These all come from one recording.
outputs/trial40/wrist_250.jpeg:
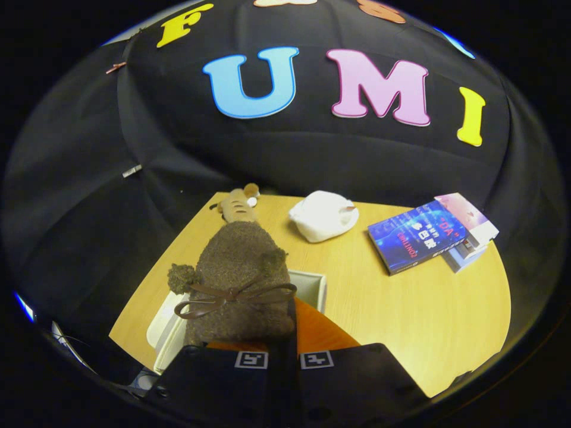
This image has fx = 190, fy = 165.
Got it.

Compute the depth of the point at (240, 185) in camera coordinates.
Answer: About 81.1 cm from the camera.
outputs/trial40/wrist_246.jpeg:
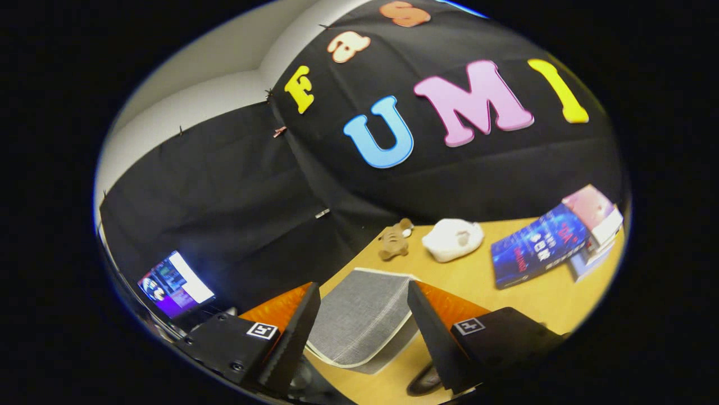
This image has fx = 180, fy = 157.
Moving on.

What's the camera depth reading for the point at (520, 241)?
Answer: The point at (520, 241) sits about 35.0 cm away.
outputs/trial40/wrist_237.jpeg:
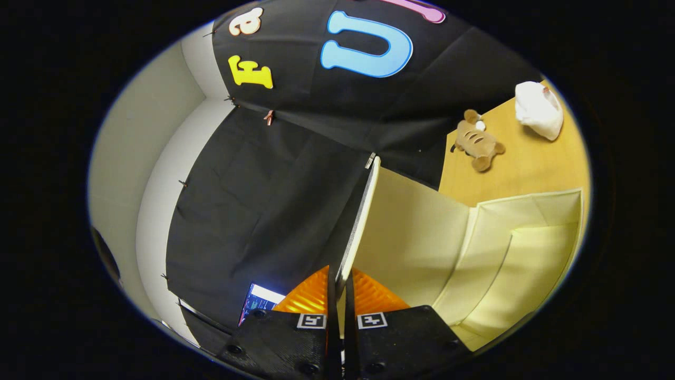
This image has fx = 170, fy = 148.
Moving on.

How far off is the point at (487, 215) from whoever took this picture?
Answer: About 18.6 cm from the camera.
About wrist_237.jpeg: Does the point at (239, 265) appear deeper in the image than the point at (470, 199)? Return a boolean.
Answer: true
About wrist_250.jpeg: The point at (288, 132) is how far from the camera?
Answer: 60.8 cm.
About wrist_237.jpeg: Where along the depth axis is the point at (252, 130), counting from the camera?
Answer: I'd say 103.6 cm.
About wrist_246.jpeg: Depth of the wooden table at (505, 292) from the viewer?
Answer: Looks like 30.1 cm.
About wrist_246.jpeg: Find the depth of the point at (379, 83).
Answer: 59.8 cm or so.
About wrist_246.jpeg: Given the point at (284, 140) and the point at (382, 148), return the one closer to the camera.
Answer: That would be the point at (382, 148).
